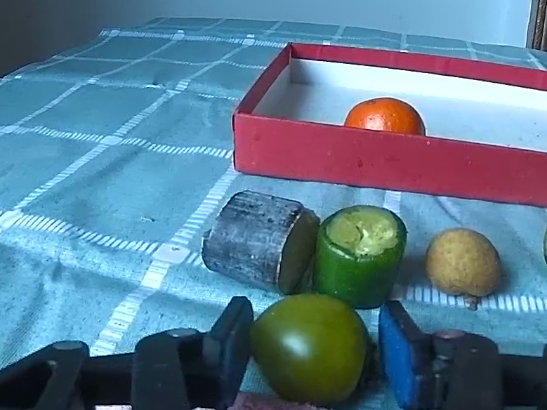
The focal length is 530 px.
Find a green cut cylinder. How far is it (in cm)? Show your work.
Location: (359, 255)
Opposite edges: (316, 244), (399, 266)
Apparent size = sqrt((399 - 316)^2 + (266 - 244)^2) = 86 px
Real size ≈ 3.1 cm
Distance from the camera = focal length * real size / apparent size = 530 * 3.1 / 86 = 19.1 cm
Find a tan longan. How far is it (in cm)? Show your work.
Location: (463, 262)
Opposite edges: (455, 295), (473, 230)
Apparent size = sqrt((473 - 455)^2 + (295 - 230)^2) = 67 px
Real size ≈ 2.6 cm
Distance from the camera = focal length * real size / apparent size = 530 * 2.6 / 67 = 20.6 cm
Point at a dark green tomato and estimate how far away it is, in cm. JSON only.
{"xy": [310, 348], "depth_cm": 13.0}
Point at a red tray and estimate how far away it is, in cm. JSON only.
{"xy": [405, 164], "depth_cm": 26.8}
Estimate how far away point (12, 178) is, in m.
0.26
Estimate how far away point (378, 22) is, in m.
0.94
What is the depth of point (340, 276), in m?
0.18
